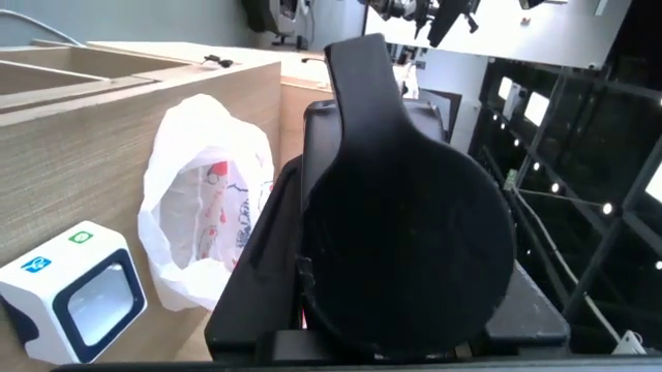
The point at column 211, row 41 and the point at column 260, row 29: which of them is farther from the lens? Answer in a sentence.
The point at column 260, row 29 is further away.
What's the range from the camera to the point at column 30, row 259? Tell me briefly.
Roughly 307 mm.
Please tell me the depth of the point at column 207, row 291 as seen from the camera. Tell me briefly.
About 500 mm from the camera.
